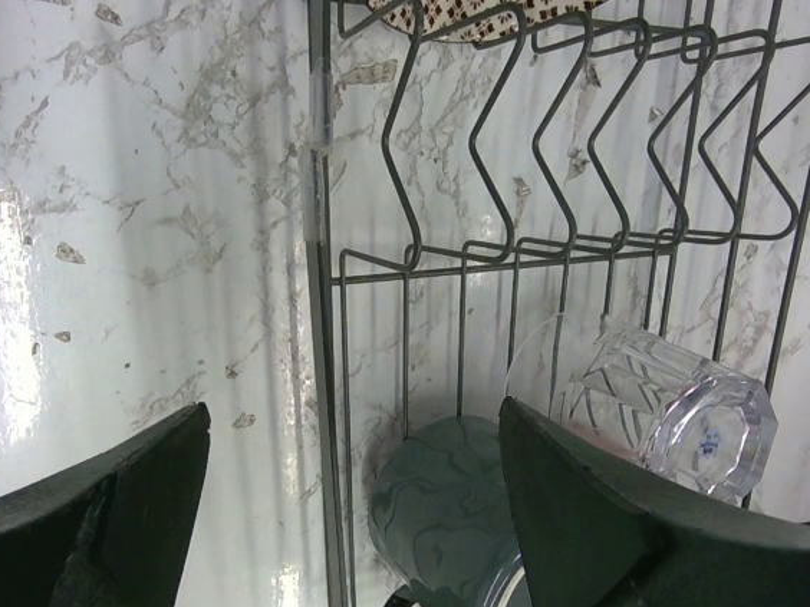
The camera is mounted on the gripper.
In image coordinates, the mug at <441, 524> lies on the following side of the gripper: right.
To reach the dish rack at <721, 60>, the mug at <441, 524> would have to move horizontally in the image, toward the right.
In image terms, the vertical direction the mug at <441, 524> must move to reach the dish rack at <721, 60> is up.
